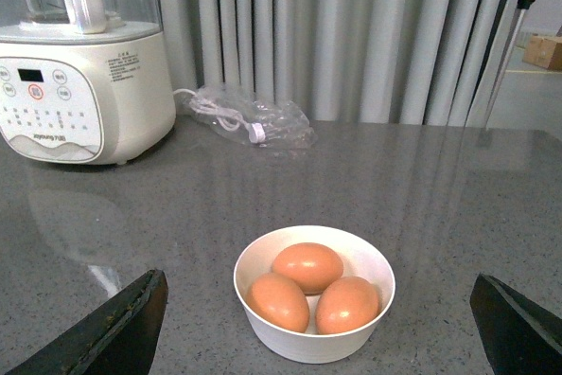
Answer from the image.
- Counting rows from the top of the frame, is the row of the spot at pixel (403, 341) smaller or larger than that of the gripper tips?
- larger
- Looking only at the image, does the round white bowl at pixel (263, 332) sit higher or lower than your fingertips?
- lower
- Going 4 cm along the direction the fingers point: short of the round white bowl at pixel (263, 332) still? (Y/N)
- Y
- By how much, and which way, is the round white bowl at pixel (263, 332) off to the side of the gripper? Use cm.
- 2.1 cm to the left
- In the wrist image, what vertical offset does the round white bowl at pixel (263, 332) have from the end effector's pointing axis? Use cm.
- 13.7 cm down
